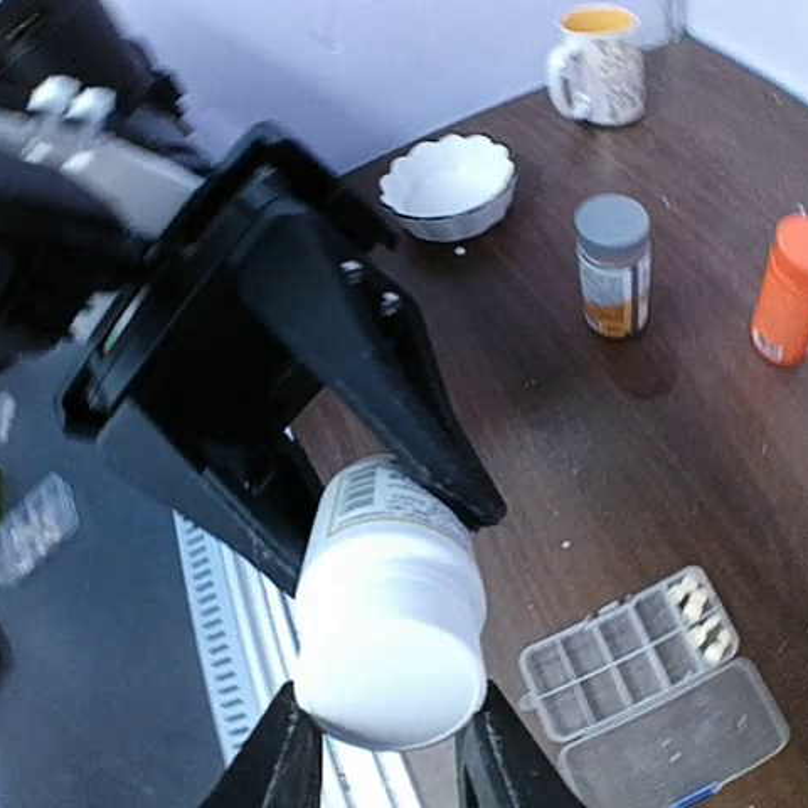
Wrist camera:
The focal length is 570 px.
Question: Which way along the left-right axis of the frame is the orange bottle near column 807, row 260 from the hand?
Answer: right

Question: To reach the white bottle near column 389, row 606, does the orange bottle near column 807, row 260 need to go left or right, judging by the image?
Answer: left

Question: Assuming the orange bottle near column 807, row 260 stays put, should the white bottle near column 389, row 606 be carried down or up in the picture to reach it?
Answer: up

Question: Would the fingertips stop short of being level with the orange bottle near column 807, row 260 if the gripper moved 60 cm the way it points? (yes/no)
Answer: no

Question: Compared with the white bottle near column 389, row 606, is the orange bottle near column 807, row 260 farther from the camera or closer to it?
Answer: farther

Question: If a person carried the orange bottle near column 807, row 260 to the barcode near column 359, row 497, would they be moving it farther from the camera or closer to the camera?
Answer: closer

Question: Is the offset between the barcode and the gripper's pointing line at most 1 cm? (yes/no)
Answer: no

